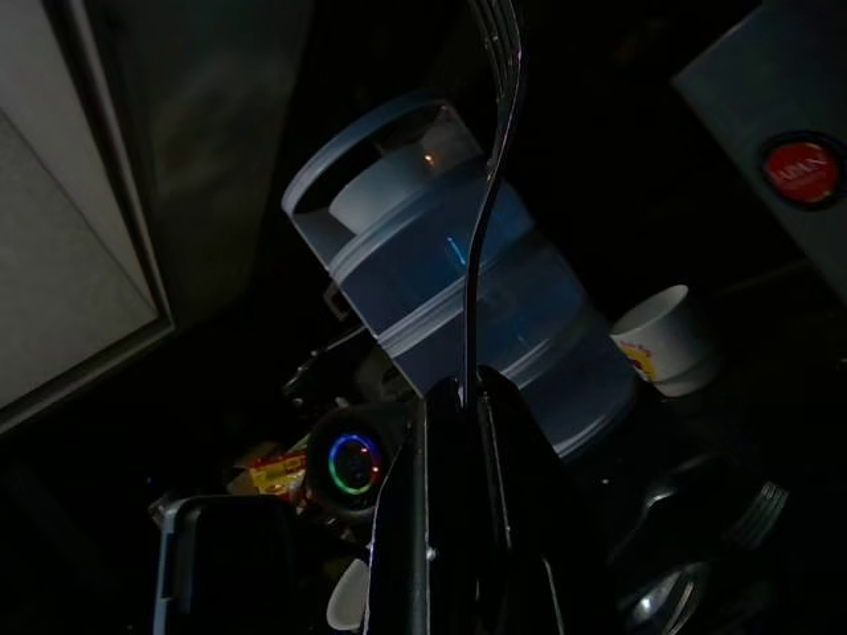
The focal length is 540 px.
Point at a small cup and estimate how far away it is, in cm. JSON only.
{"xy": [668, 344], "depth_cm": 47.8}
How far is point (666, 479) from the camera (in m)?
0.393
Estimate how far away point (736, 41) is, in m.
0.272
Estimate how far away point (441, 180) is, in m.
0.594
